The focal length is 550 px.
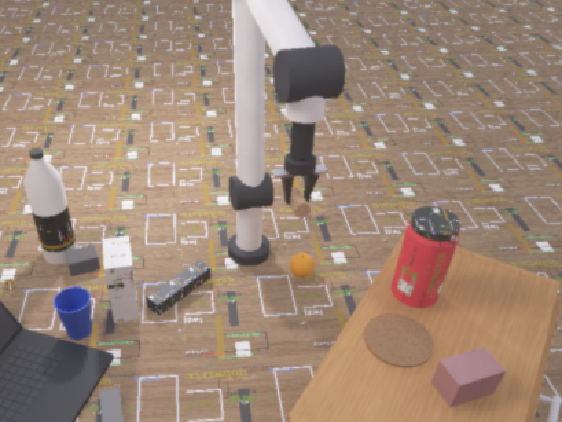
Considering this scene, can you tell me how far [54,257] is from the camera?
4.477 feet

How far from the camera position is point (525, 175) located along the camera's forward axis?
73.48 inches

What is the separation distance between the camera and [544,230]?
1631mm

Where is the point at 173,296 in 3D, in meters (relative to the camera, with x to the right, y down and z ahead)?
(-0.253, 0.202, 1.276)

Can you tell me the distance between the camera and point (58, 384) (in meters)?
1.075

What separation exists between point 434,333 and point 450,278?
0.128 m

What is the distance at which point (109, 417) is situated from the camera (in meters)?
1.010

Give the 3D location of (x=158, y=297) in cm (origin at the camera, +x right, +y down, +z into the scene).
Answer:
(-28.6, 20.3, 125.8)

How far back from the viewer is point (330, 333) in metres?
1.259

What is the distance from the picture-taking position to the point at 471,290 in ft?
2.886

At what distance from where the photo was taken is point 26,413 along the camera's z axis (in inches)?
40.00

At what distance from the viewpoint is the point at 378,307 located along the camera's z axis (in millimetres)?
836

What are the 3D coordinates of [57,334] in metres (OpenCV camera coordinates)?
(-0.506, 0.280, 1.192)
